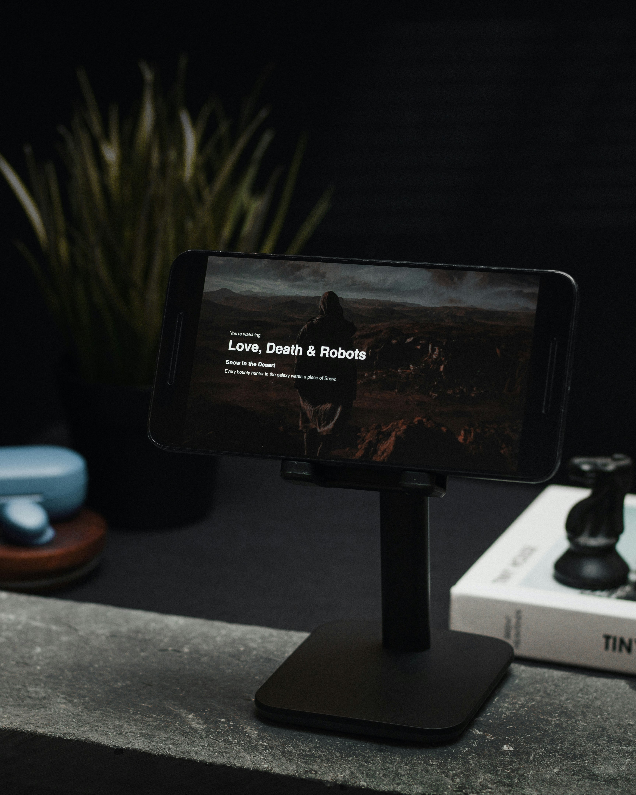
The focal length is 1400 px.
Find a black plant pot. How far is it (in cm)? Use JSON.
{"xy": [132, 458], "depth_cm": 78.6}
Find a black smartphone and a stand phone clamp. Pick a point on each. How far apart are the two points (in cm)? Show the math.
Black smartphone: at (365, 362), depth ≈ 50.3 cm
Stand phone clamp: at (393, 649), depth ≈ 54.1 cm
Gap across the image ≈ 11.0 cm
Depth gap = 54.1 - 50.3 = 3.8 cm
Straight-line distance = √(gap across the image² + depth gap²) = √(11.0² + 3.8²) = 11.6 cm
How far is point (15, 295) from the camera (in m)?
0.973
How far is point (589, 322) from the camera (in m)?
0.919
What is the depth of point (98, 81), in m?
1.014
